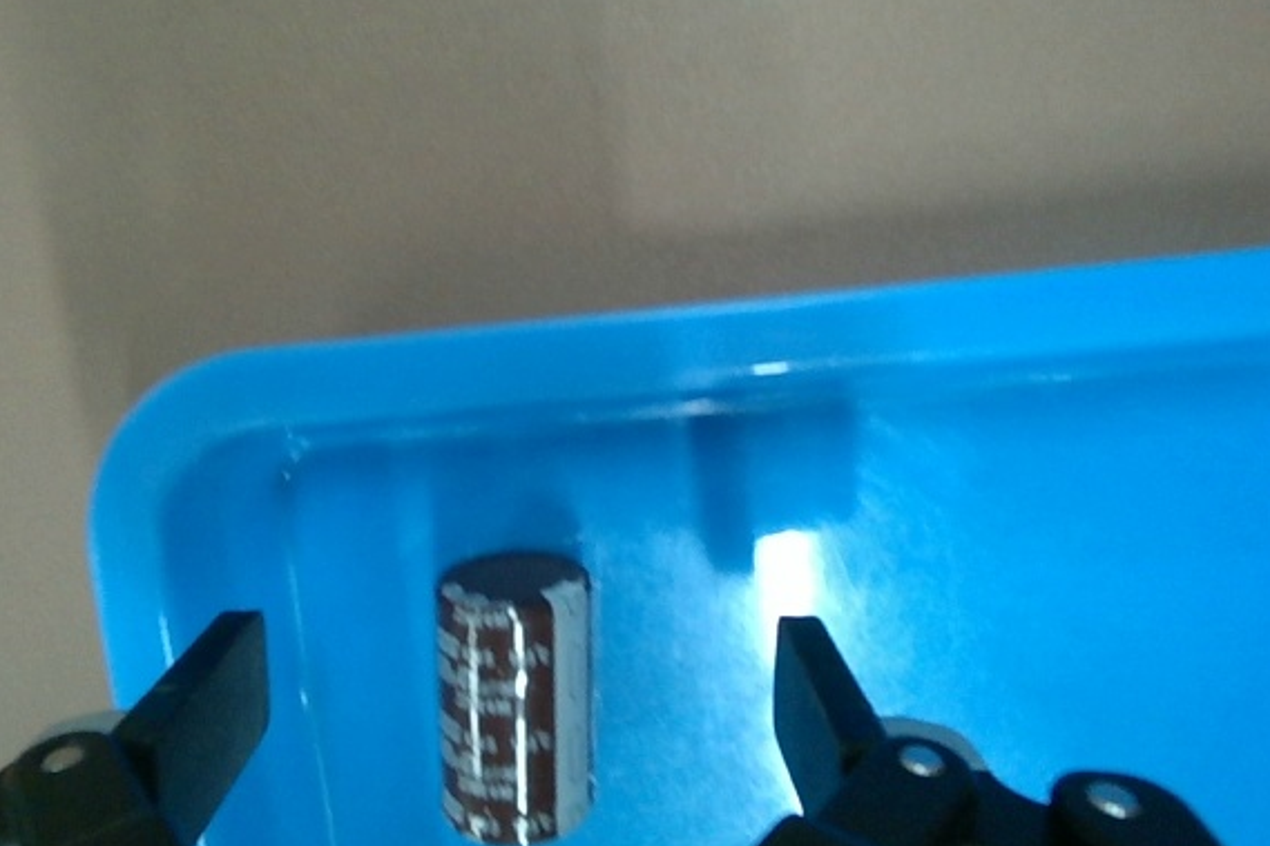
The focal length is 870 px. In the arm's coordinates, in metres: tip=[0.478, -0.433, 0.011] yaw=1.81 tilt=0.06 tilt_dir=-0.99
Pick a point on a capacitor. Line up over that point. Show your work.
Capacitor: pixel (516, 699)
Going straight down, the gripper lands at: (519, 666)
Error right in the picture ≈ 0.001 m
Error up in the picture ≈ -0.001 m
Picture right, in the arm's axes = (cos(yaw), sin(yaw)) = (cos(1.81), sin(1.81)) = (-0.237, 0.972)
Picture up, in the arm's axes = (-sin(yaw), cos(yaw)) = (-0.972, -0.237)
Move = error right * picture right + error up * picture up = 0.001 * (-0.237, 0.972) + (-0.001) * (-0.972, -0.237) = (0.001, 0.001) m
New position = tip + move = (0.478, -0.433) + (0.001, 0.001) = (0.479, -0.432) m
Distance to move = sqrt(0.001^2 + 0.001^2) = 0.001 m
Lined up already (within 0.02 m)? 0.001 < 0.02, so yes
